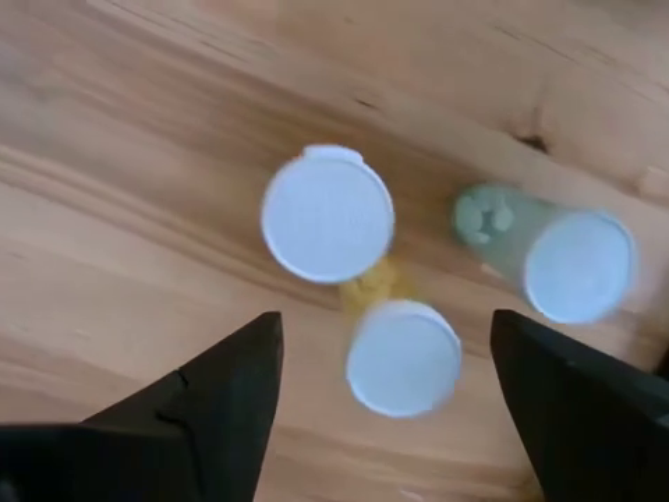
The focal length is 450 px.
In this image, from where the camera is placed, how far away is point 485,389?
18.2cm

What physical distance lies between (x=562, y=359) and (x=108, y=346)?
0.15m

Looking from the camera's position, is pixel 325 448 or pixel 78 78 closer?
pixel 78 78

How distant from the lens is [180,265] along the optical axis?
6.24 inches

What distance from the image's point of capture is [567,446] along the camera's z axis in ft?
0.24

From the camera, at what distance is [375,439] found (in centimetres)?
18.5

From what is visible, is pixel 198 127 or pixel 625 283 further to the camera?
pixel 198 127

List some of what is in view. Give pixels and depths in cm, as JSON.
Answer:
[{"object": "yellow-bodied bottle", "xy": [402, 354], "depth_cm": 9.9}, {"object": "teal-bodied bottle", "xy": [552, 251], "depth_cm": 9.5}]

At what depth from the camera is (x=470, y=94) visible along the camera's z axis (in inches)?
5.91

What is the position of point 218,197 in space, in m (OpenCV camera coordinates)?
(-0.039, -0.018, 0.153)

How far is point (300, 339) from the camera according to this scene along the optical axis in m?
0.17

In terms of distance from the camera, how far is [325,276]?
9.2cm

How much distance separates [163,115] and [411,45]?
8.2 cm

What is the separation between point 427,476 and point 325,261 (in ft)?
0.48

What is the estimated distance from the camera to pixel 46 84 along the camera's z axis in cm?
14.0

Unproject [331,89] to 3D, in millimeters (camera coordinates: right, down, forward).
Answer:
(-1, -52, 147)

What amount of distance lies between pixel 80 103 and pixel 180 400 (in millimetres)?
117
